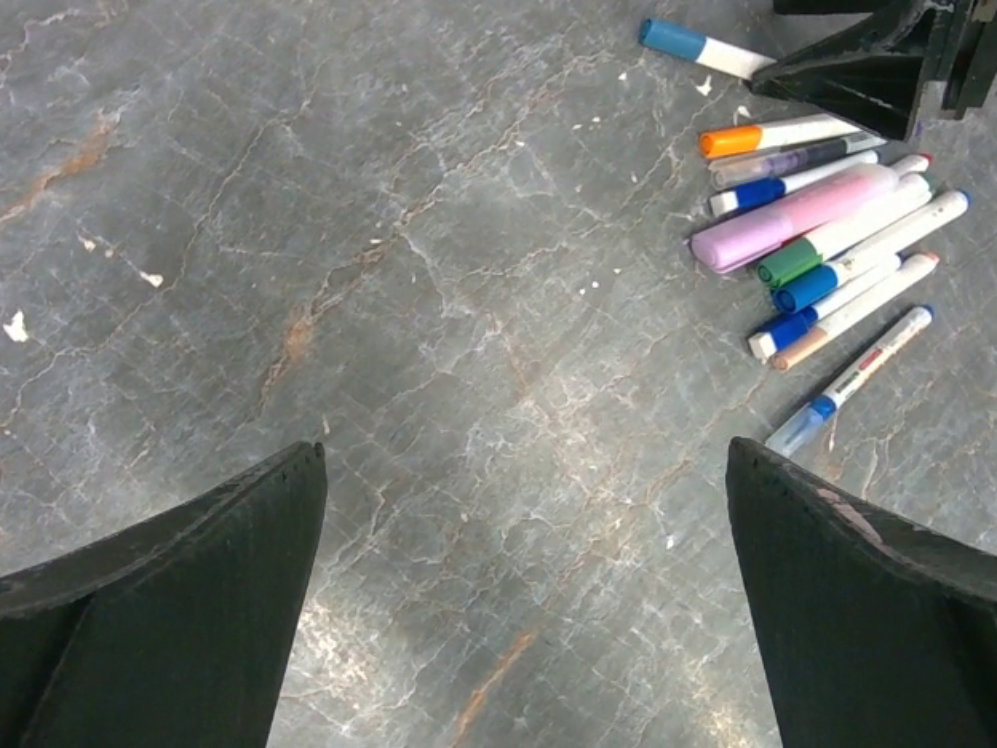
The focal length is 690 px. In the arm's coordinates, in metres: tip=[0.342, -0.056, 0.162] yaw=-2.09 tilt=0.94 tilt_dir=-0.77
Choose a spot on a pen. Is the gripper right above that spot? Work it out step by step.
Pen: at (815, 413)
Spot straight below the gripper: (412, 415)
Error right in the picture: about 0.206 m
Error up in the picture: about -0.004 m
Picture right, in the arm's axes = (cos(yaw), sin(yaw)) = (cos(-2.09), sin(-2.09)) = (-0.496, -0.868)
Picture up, in the arm's axes = (-sin(yaw), cos(yaw)) = (0.868, -0.496)
Move = error right * picture right + error up * picture up = 0.206 * (-0.496, -0.868) + (-0.004) * (0.868, -0.496) = (-0.106, -0.177) m
New position = tip + move = (0.342, -0.056) + (-0.106, -0.177) = (0.236, -0.233) m
Length of the move = sqrt((-0.106)^2 + (-0.177)^2) = 0.206 m
Lined up (within 0.02 m)? 0.206 >= 0.02, so no
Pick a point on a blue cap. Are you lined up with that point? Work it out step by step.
Blue cap: at (663, 35)
Spot straight below the gripper: (412, 415)
Error right in the picture: about 0.117 m
Error up in the picture: about 0.176 m
Picture right, in the arm's axes = (cos(yaw), sin(yaw)) = (cos(-2.09), sin(-2.09)) = (-0.496, -0.868)
Picture up, in the arm's axes = (-sin(yaw), cos(yaw)) = (0.868, -0.496)
Move = error right * picture right + error up * picture up = 0.117 * (-0.496, -0.868) + 0.176 * (0.868, -0.496) = (0.095, -0.189) m
New position = tip + move = (0.342, -0.056) + (0.095, -0.189) = (0.437, -0.245) m
Length of the move = sqrt(0.095^2 + (-0.189)^2) = 0.212 m
Lined up (within 0.02 m)? 0.212 >= 0.02, so no
